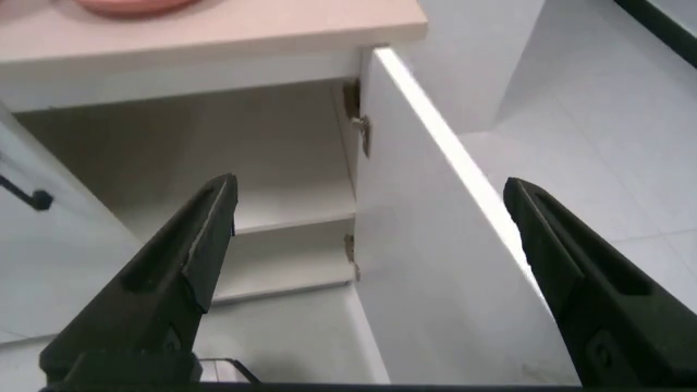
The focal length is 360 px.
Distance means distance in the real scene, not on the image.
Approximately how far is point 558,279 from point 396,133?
0.28 m

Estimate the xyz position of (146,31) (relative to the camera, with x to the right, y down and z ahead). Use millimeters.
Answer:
(-184, -149, 324)

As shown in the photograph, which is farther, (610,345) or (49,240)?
(49,240)

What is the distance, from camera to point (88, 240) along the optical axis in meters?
0.58

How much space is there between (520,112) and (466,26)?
0.46 metres

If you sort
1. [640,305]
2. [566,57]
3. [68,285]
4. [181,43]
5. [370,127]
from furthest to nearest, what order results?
[566,57] → [68,285] → [370,127] → [181,43] → [640,305]

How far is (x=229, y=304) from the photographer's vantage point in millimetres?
918

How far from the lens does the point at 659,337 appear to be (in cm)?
6.5

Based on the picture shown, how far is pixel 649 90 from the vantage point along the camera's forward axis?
1354mm

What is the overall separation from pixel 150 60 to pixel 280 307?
2.320ft

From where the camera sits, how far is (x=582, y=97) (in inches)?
52.83

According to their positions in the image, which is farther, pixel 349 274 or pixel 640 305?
pixel 349 274

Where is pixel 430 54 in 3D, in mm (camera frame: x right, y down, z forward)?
(247, -414, 1058)

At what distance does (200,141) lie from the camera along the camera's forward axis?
71.9cm

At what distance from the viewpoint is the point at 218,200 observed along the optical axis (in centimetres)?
10.4

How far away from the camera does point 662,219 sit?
3.573 ft

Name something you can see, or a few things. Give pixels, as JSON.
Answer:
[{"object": "plate", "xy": [136, 5]}]

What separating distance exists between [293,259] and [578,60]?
4.599 feet
